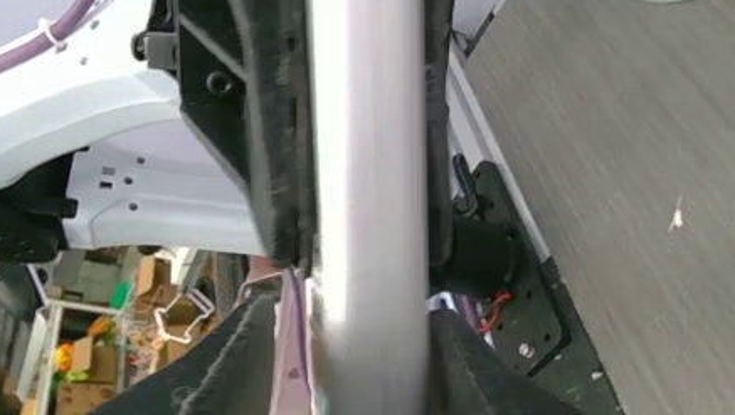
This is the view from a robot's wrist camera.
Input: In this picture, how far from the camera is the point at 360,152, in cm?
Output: ~11.2 cm
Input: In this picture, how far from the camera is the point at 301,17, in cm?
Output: ~13.4 cm
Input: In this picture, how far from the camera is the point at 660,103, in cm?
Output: ~49.2 cm
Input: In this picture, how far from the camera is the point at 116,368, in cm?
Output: ~414.5 cm
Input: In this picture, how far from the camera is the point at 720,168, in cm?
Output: ~43.5 cm
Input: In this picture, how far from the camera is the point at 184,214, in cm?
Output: ~46.9 cm
